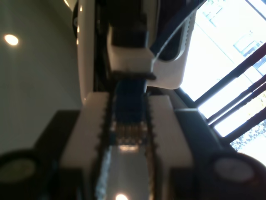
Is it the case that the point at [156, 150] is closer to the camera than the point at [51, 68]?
Yes

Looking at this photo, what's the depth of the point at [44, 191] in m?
0.07

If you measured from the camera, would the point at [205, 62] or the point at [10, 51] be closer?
point at [10, 51]

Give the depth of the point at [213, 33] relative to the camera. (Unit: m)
2.50

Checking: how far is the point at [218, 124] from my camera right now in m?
2.49

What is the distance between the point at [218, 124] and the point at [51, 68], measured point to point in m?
1.66

